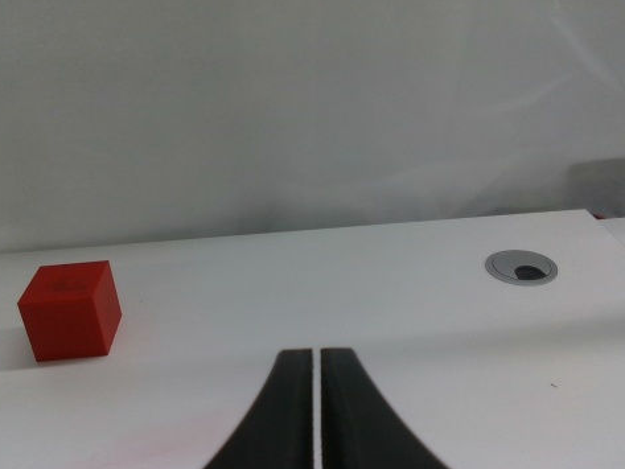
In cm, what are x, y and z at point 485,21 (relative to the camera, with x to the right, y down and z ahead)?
(15.6, -19.2, 54.6)

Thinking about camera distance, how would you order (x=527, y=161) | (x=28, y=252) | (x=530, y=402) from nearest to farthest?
(x=530, y=402)
(x=28, y=252)
(x=527, y=161)

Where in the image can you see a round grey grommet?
(523,268)

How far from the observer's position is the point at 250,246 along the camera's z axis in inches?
21.95

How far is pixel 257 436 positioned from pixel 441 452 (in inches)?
10.95

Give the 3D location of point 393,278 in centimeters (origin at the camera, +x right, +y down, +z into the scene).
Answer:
(6.7, 3.6, 49.6)

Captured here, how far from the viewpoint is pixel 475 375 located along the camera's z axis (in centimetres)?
38.8

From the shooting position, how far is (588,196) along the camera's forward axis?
0.651 metres

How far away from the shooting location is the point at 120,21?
0.495m

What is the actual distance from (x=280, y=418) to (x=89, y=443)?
30.7cm

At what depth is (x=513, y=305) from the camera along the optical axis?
45.5 cm

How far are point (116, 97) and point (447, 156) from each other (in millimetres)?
320

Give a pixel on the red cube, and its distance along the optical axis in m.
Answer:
(70,311), 0.404 m

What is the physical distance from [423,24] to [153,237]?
1.061 feet

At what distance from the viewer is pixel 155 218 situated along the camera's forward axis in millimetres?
582

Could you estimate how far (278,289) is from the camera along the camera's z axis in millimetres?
489

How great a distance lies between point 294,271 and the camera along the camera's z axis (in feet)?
1.690

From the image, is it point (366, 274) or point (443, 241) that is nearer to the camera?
point (366, 274)

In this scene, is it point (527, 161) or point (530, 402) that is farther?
point (527, 161)
